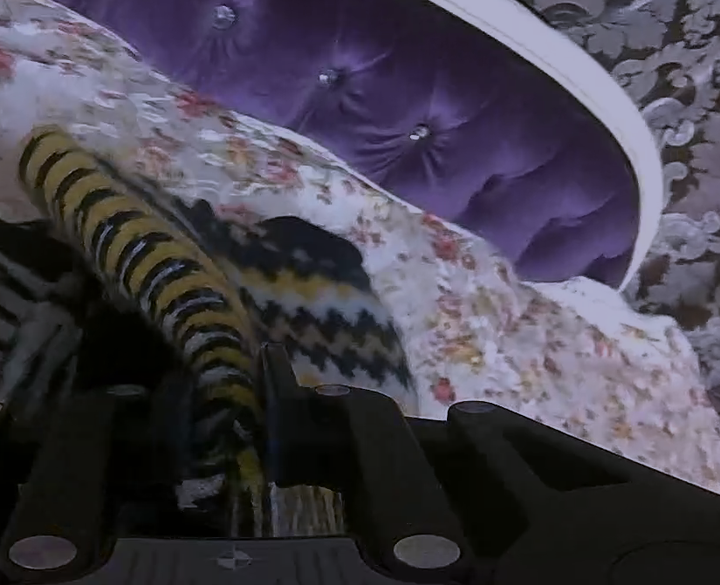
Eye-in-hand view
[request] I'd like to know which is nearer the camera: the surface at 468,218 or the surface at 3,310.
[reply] the surface at 3,310
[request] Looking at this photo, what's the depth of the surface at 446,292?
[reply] 0.490m
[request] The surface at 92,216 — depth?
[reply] 0.141m
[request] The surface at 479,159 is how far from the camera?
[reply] 0.550m
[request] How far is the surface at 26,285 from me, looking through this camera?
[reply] 0.204m
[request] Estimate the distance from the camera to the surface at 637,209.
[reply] 0.673m
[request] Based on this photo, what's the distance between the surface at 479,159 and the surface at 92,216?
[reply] 0.452m
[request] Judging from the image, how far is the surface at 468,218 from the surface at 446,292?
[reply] 0.122m
